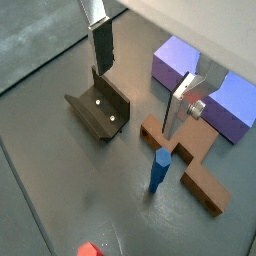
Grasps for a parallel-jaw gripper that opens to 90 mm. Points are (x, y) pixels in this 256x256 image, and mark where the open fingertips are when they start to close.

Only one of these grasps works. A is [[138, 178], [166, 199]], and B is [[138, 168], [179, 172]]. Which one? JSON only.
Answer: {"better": "B", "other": "slips"}

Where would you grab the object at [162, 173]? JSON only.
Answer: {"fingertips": [[145, 160], [172, 178]]}

